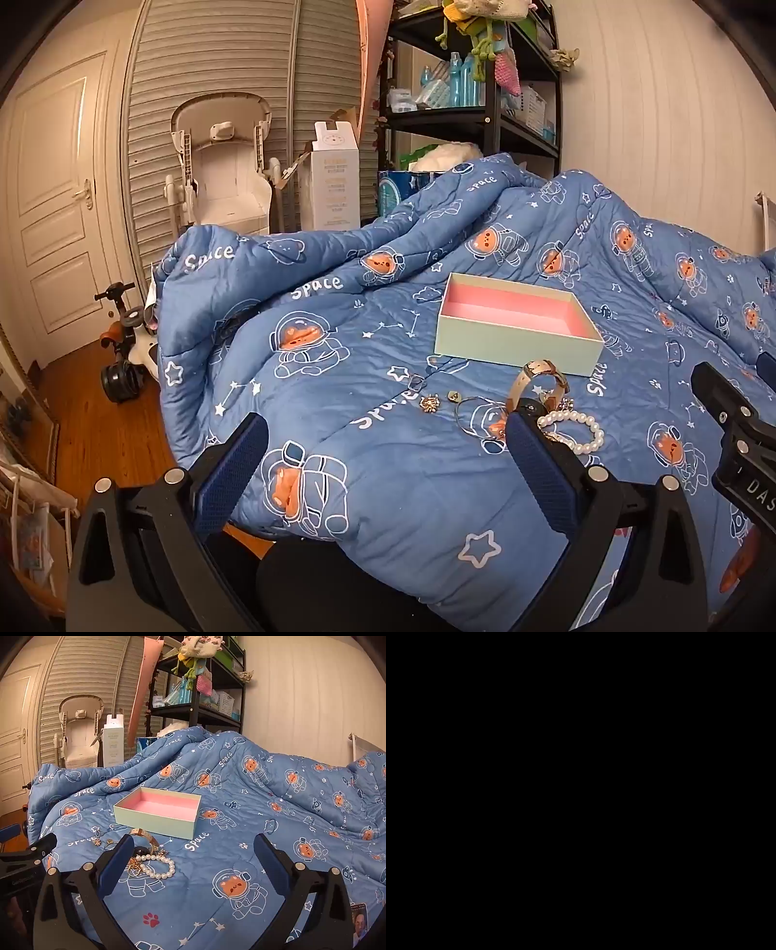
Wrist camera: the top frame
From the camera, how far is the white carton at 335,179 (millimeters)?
633
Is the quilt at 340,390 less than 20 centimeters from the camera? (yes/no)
no
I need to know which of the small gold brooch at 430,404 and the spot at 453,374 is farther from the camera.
spot at 453,374
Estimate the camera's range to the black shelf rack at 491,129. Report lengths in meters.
0.686
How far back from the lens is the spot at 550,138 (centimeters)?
107.0
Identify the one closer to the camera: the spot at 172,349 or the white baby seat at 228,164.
spot at 172,349
